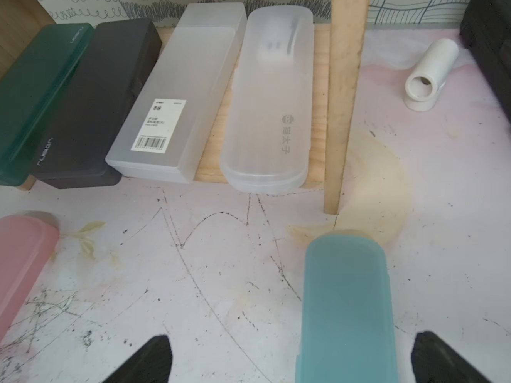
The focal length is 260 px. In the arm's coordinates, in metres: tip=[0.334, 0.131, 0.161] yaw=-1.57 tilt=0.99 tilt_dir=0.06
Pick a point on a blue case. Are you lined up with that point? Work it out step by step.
Blue case: at (348, 333)
Spot straight below the gripper: (303, 354)
Offset right in the picture ~ 0.036 m
Offset up in the picture ~ 0.014 m
Picture right, in the arm's axes = (cos(yaw), sin(yaw)) = (cos(-1.57), sin(-1.57)) = (0.001, -1.000)
Picture up, in the arm's axes = (-sin(yaw), cos(yaw)) = (1.000, 0.001)
Move = offset right * picture right + offset up * picture up = 0.036 * (0.001, -1.000) + 0.014 * (1.000, 0.001) = (0.014, -0.036) m
Target = tip + move = (0.334, 0.131) + (0.014, -0.036) = (0.348, 0.095) m
Distance to move = sqrt(0.014**2 + (-0.036)**2) = 0.039 m
Lined up (within 0.02 m)? 0.039 >= 0.02, so no
